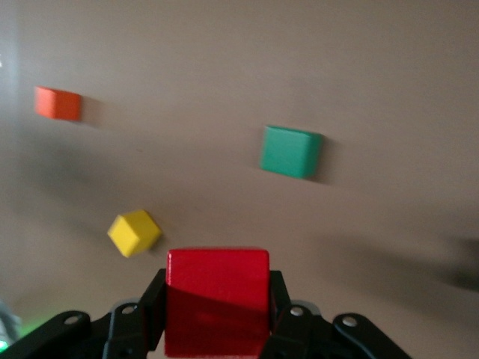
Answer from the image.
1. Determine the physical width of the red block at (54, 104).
approximately 48 millimetres
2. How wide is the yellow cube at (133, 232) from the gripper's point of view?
approximately 68 millimetres
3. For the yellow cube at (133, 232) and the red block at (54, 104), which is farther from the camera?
the red block
